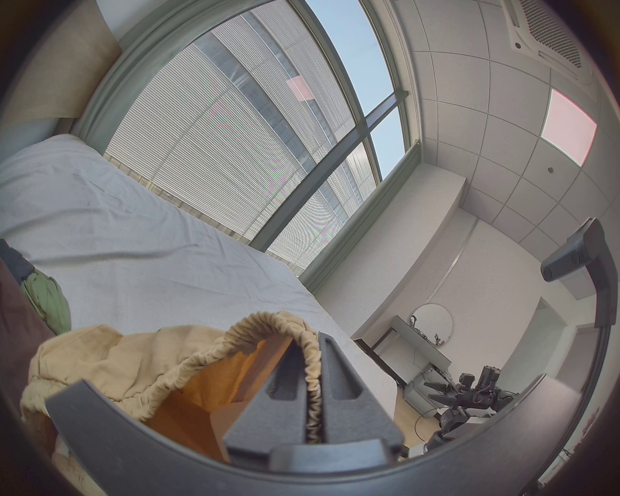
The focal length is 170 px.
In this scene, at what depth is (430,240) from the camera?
73.49 inches

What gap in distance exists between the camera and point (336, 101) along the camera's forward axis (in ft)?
4.045

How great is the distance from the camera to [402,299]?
2.405 metres

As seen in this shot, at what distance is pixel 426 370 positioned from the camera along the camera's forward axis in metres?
1.679

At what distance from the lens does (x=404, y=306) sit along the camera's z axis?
235.4cm

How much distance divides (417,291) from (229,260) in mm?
2684

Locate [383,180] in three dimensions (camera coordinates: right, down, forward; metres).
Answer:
(0.965, -0.899, 1.999)

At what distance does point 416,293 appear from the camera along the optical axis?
2339mm

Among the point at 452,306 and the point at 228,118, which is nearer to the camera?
the point at 228,118

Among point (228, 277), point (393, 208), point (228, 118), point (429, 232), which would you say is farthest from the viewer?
point (393, 208)

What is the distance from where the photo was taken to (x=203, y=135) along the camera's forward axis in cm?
83.2

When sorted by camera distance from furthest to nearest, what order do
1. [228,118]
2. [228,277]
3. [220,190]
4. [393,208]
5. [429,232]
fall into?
[393,208], [429,232], [220,190], [228,118], [228,277]

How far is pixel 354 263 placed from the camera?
218.8 cm

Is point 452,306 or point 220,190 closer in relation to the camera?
point 220,190

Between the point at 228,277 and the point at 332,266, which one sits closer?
the point at 228,277

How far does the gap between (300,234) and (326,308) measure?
103.1cm

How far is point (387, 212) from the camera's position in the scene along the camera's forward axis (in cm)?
224.3

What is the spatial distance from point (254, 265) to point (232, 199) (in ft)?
1.888

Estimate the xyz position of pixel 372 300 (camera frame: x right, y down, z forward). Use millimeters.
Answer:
(757, 622, 1907)

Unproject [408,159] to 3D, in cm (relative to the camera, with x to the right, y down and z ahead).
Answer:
(142.8, -129.5, 203.0)

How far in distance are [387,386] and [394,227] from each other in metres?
1.891

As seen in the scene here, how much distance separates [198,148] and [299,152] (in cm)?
81.5

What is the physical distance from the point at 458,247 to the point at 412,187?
4.221 ft
